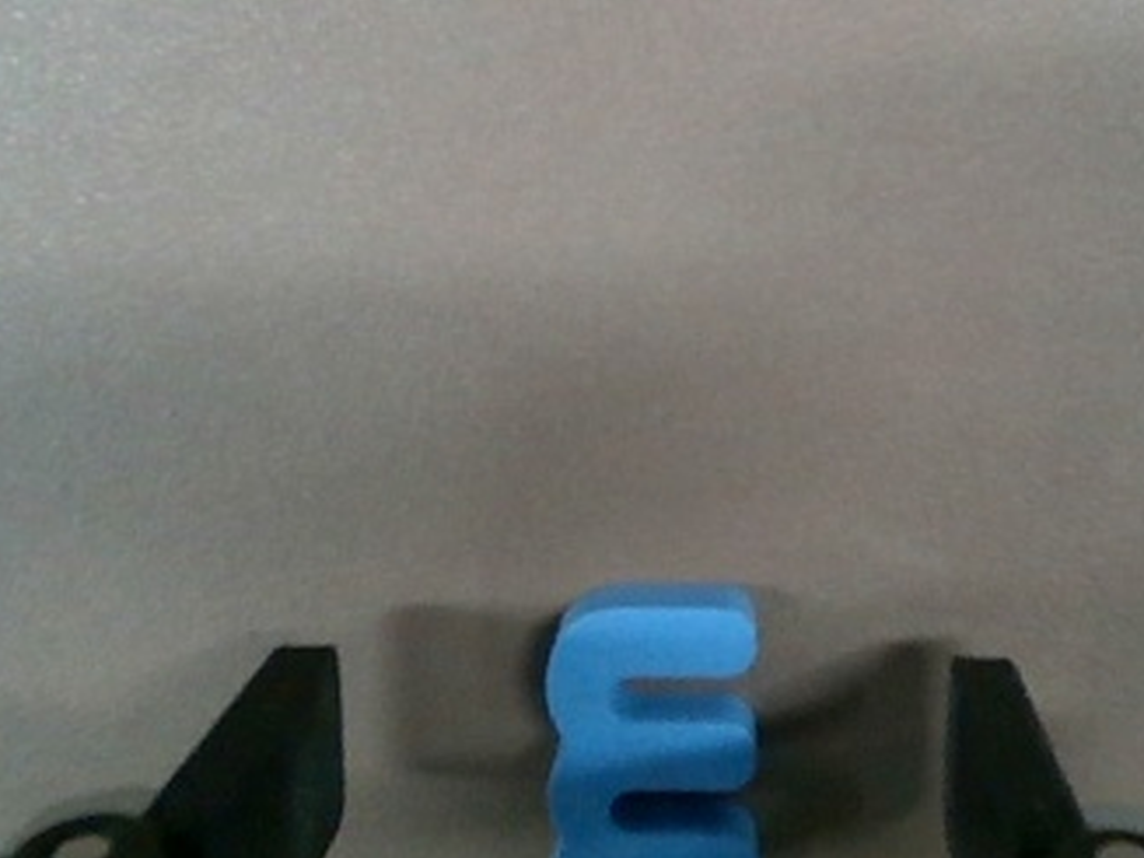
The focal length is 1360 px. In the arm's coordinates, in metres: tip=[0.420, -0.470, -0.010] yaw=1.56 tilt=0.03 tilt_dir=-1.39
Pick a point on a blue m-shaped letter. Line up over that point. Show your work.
Blue m-shaped letter: pixel (652, 747)
Spot straight below the gripper: (642, 748)
Gap right in the picture ≈ 0.002 m
Gap up in the picture ≈ 0.005 m
Picture right, in the arm's axes = (cos(yaw), sin(yaw)) = (cos(1.56), sin(1.56)) = (0.011, 1.000)
Picture up, in the arm's axes = (-sin(yaw), cos(yaw)) = (-1.000, 0.011)
Move = gap right · picture right + gap up · picture up = 0.002 · (0.011, 1.000) + 0.005 · (-1.000, 0.011) = (-0.005, 0.002) m
New position = tip + move = (0.420, -0.470) + (-0.005, 0.002) = (0.415, -0.468) m
Distance to move = √((-0.005)² + 0.002²) = 0.005 m
Lined up to begin with (within 0.02 m)? 0.005 < 0.02, so yes
